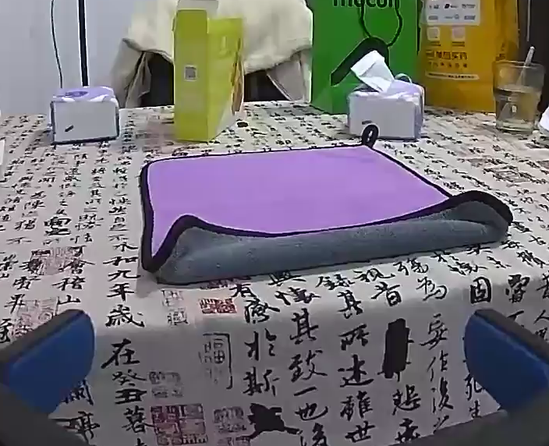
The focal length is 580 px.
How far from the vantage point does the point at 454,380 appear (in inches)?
15.98

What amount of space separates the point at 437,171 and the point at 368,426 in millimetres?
357

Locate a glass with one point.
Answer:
(518, 97)

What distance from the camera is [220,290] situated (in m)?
0.40

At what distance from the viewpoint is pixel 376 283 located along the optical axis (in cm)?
40.2

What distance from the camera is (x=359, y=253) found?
1.424 ft

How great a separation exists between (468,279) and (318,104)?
679 millimetres

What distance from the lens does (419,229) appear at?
0.45 meters

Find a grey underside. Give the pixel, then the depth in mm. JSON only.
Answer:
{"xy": [307, 248], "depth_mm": 425}

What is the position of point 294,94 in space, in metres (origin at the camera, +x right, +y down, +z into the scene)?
(0.063, -0.407, 1.825)

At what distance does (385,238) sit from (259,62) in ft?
4.64

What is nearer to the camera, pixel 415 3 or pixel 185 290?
pixel 185 290

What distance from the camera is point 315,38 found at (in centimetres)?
100.7

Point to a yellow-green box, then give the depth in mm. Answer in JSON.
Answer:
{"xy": [207, 77], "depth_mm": 771}

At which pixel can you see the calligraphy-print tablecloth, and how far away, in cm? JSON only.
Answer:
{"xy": [363, 354], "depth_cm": 38.4}

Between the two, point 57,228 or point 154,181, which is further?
point 154,181

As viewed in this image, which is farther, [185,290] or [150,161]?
[150,161]

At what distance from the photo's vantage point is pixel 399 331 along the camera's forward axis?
0.38 metres

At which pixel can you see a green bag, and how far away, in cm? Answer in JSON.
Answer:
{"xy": [366, 34], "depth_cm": 96.7}

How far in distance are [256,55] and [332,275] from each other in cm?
146.7

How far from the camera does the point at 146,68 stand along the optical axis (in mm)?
1701

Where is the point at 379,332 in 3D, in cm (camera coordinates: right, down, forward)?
(7.0, 7.4, 38.2)
